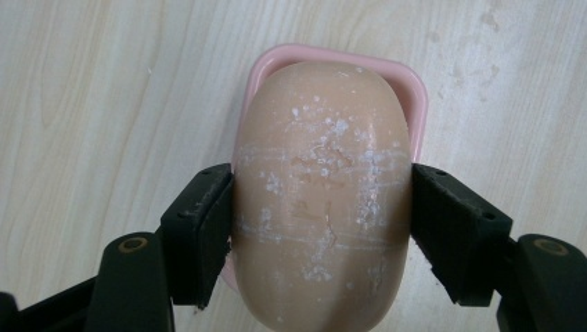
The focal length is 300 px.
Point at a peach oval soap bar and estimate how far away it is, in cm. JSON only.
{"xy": [323, 165], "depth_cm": 7.9}
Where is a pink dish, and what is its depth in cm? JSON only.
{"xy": [285, 54], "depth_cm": 14.7}
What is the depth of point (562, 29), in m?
0.165
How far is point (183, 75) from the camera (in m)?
0.174
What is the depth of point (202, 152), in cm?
17.4
